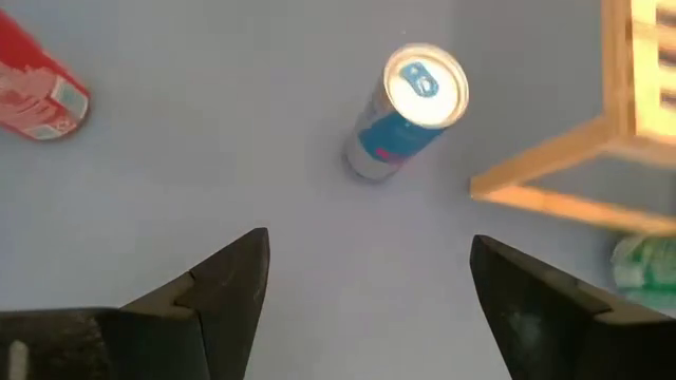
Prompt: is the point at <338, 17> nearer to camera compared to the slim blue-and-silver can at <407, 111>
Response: no

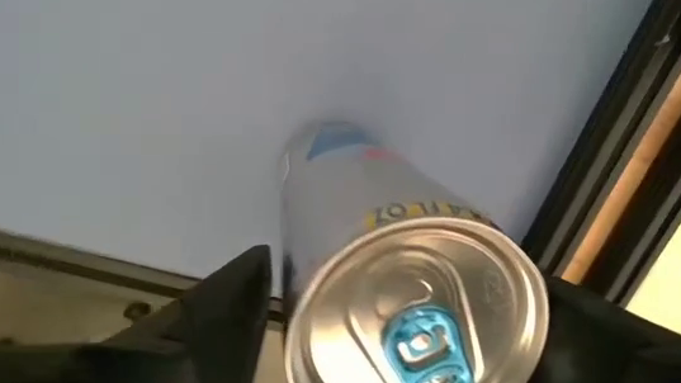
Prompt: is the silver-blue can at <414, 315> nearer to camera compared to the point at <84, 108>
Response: yes

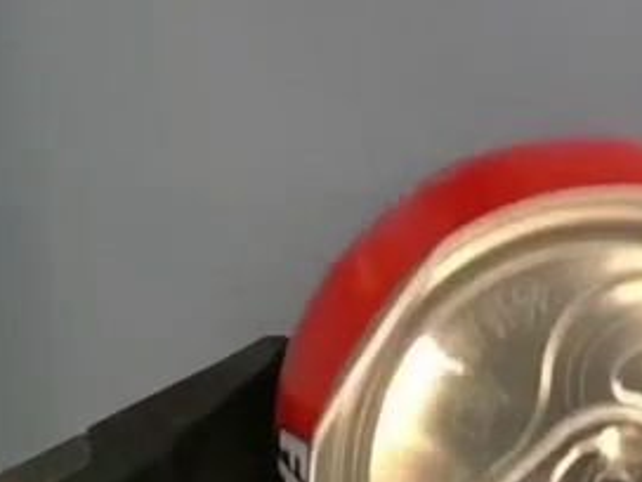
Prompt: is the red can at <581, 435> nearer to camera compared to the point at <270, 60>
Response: yes

